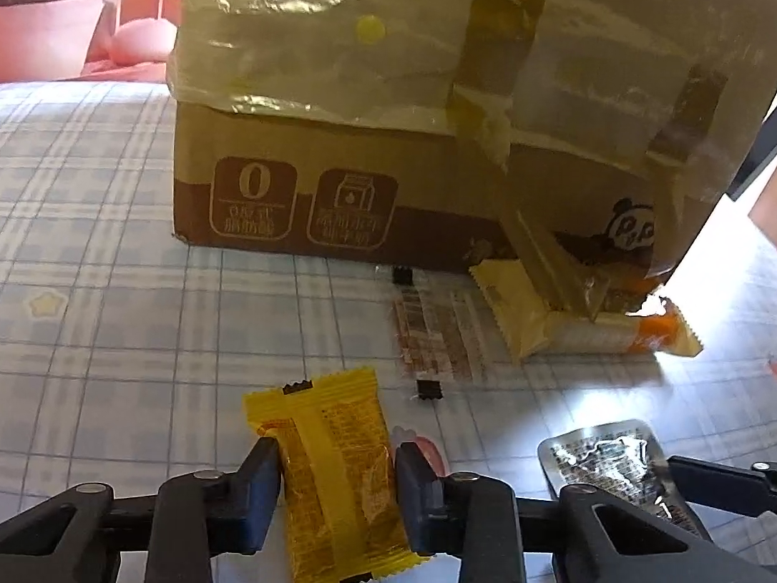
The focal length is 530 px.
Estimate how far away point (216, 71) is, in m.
0.18
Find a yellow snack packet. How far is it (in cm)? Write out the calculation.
Pixel: (338, 479)
Opposite edges: (306, 382), (359, 575)
Size in the image = √((359 − 306)² + (575 − 382)²) = 200 px
True size ≈ 6.0 cm
Distance from the camera = focal length × true size / size in the image = 530 × 6.0 / 200 = 15.9 cm
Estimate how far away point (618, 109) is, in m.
0.20
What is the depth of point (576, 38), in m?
0.17
